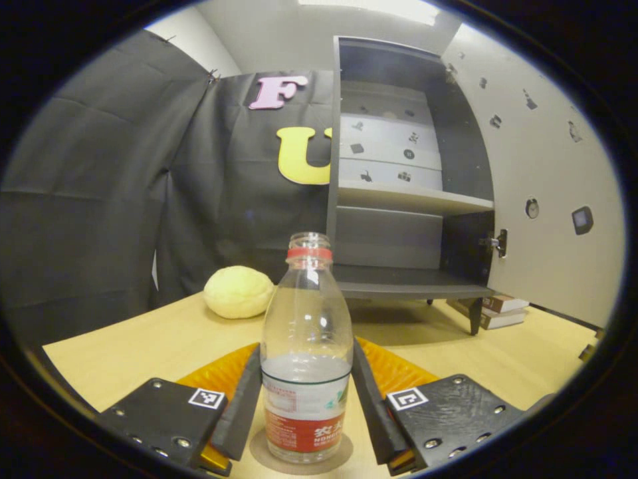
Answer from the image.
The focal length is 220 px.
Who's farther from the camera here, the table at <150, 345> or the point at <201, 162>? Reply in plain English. Between the point at <201, 162> and the table at <150, 345>, the one that lies farther from the camera is the point at <201, 162>.
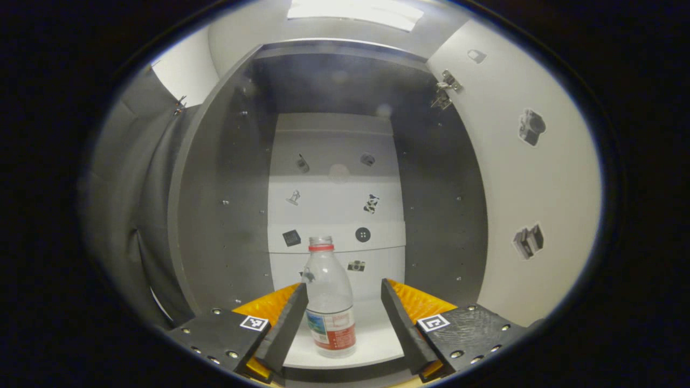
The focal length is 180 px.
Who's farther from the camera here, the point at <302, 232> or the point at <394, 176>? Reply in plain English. Between the point at <394, 176> and the point at <302, 232>, the one that lies farther from the camera is the point at <394, 176>.
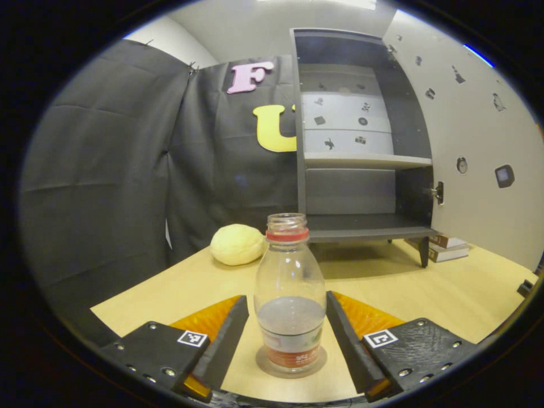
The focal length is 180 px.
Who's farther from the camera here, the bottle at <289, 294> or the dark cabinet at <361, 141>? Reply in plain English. Between the dark cabinet at <361, 141> and the bottle at <289, 294>, the one that lies farther from the camera is the dark cabinet.
